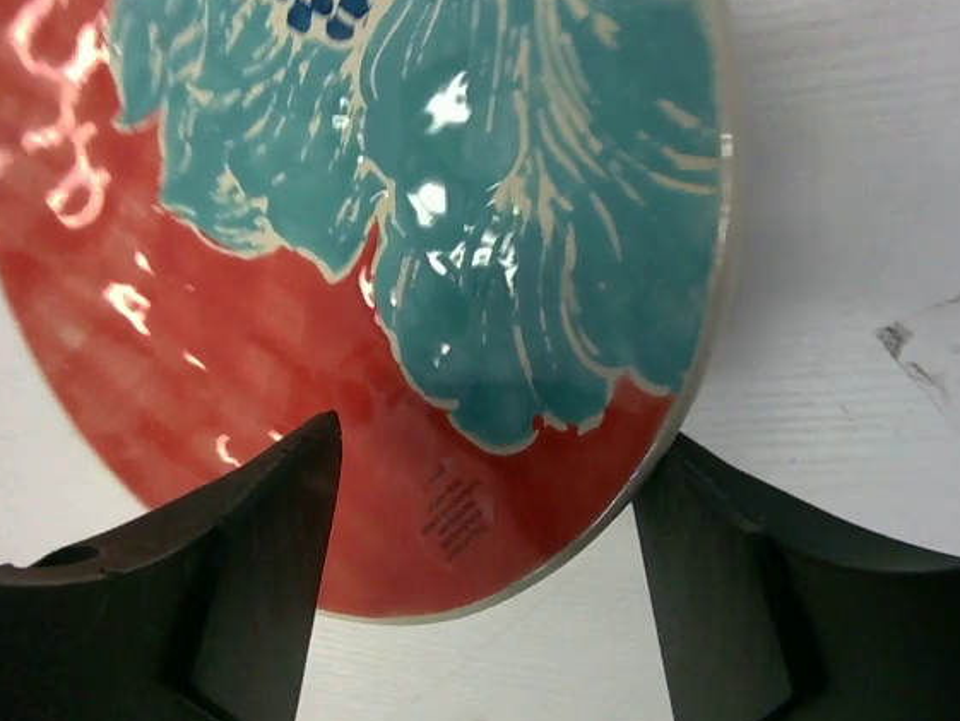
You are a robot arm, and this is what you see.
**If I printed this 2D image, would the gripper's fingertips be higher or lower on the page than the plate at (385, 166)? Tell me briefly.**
The gripper's fingertips are lower in the 2D image.

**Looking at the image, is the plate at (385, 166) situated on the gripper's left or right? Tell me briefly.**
Left, no doubt.

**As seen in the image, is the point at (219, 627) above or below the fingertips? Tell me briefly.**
The point at (219, 627) appears below the fingertips in the image.

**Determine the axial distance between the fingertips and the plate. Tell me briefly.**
5.1 cm along the approach axis.

